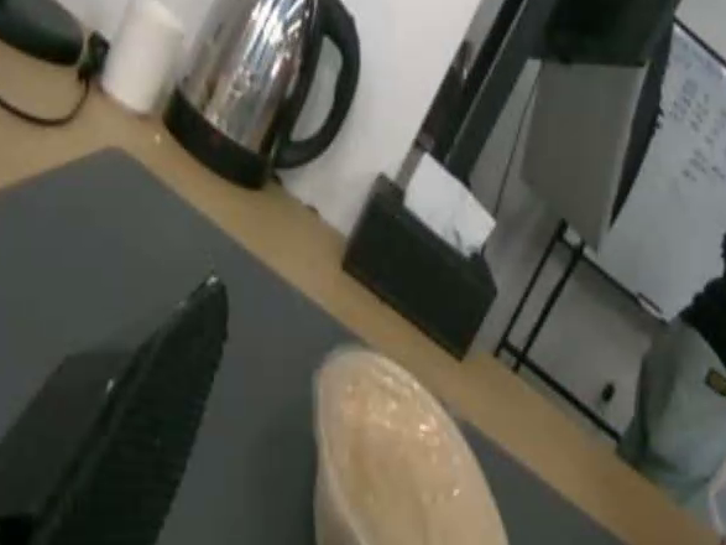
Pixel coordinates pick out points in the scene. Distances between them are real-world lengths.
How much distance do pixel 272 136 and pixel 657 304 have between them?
2.457 m

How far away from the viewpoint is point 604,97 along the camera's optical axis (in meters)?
1.692

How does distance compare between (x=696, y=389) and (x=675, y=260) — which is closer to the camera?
(x=696, y=389)

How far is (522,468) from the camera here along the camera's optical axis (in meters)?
0.694

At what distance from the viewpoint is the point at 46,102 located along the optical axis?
2.106ft

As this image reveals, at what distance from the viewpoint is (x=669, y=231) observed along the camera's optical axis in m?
2.650

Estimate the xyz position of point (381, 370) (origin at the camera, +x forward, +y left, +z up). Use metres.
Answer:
(0.489, -0.016, -0.059)

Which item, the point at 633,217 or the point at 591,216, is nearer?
the point at 591,216

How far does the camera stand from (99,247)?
0.507m

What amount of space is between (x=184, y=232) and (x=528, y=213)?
268.9 cm

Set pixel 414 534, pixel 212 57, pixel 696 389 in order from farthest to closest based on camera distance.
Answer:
1. pixel 696 389
2. pixel 212 57
3. pixel 414 534

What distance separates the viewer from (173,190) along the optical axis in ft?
2.193

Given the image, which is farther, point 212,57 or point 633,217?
point 633,217

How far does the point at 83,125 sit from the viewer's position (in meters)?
0.651

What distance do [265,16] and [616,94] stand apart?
1.245 m

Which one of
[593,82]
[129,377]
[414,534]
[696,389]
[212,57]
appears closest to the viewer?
[129,377]

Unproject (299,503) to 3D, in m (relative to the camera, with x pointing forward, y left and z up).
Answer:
(0.426, 0.041, -0.118)

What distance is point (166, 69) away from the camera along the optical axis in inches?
29.25

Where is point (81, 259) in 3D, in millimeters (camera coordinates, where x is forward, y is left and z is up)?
(478, 212, 8)

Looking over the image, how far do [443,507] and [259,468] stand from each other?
0.136 m

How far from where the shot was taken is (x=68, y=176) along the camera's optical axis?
0.555 m

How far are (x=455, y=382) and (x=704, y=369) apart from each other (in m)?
0.803

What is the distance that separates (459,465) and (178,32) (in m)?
0.521
